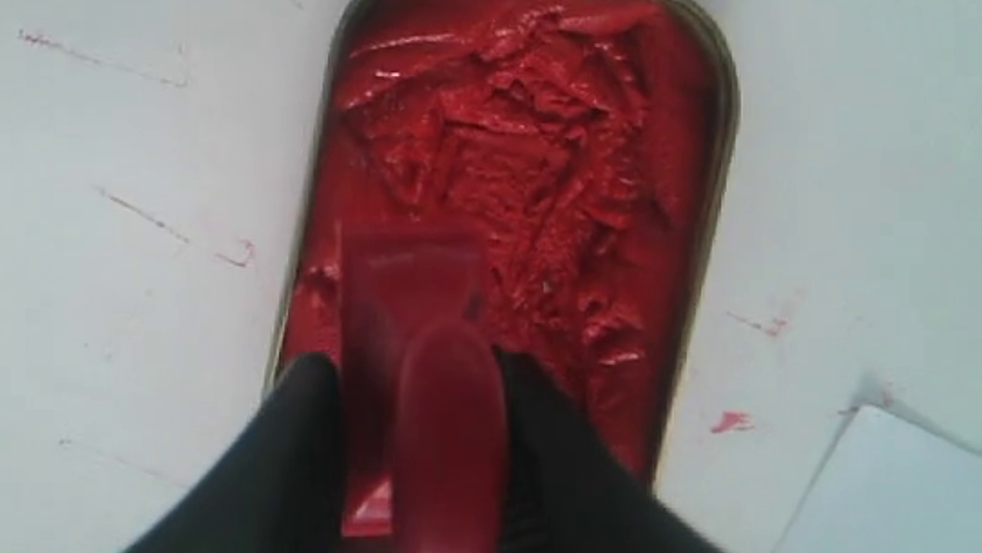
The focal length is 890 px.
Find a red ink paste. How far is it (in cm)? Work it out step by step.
Pixel: (533, 104)
Edge pixels: (318, 171), (692, 243)
Apparent size = √((692 − 318)² + (243 − 171)²) = 381 px
Physical size ≈ 8.2 cm
Distance = focal length × physical size ÷ apparent size = 890 × 8.2 ÷ 381 = 19.2 cm
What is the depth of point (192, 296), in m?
0.212
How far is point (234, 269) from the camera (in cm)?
21.1
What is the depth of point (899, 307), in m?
0.203
